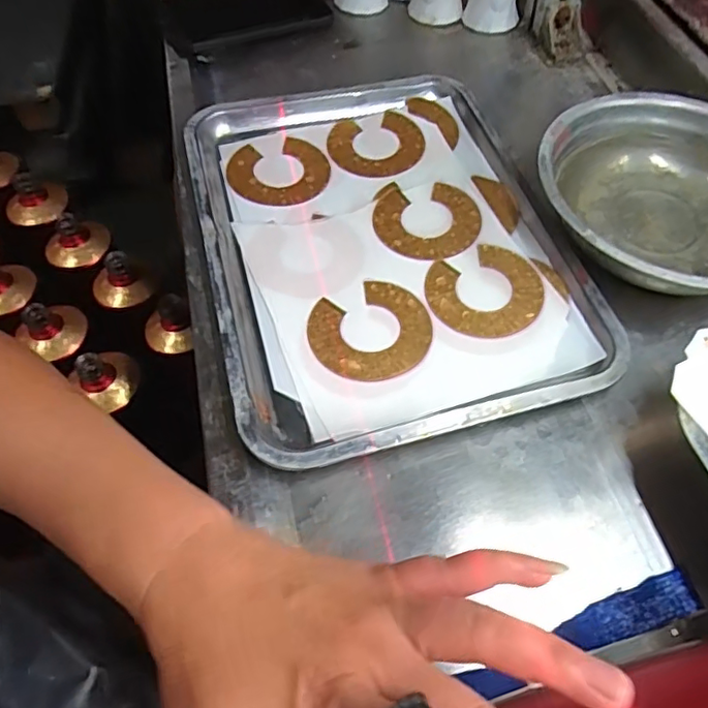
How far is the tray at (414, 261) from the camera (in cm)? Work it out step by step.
Edges: (231, 406), (624, 328)
Physical size ≈ 30.0 cm
Size in pixels = √((624 − 231)² + (406 − 328)²) = 401 px
Focal length ≈ 600 px
Distance from the camera = focal length × physical size / size in pixels = 600 × 30.0 / 401 = 44.9 cm
